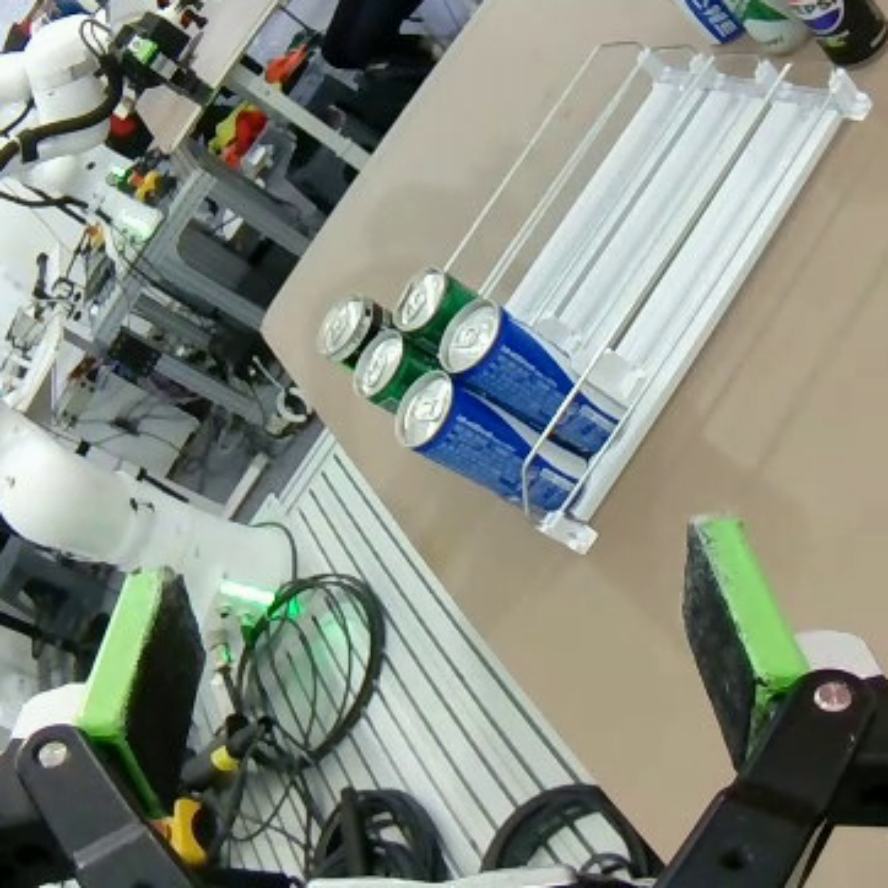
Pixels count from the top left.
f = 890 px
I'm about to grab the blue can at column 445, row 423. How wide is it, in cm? Looks like 4.7 cm.
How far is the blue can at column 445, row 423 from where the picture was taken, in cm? Looks like 52.9 cm.
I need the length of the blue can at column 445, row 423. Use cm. About 13.0 cm.
